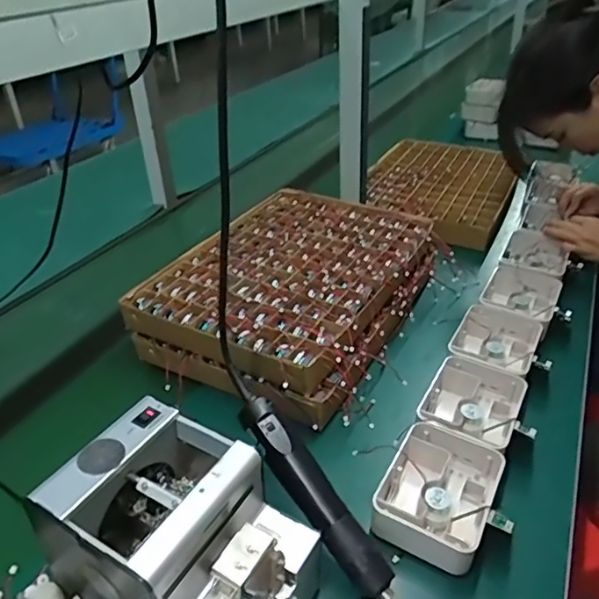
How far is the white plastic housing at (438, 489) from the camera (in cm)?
54.4
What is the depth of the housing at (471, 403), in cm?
63.7
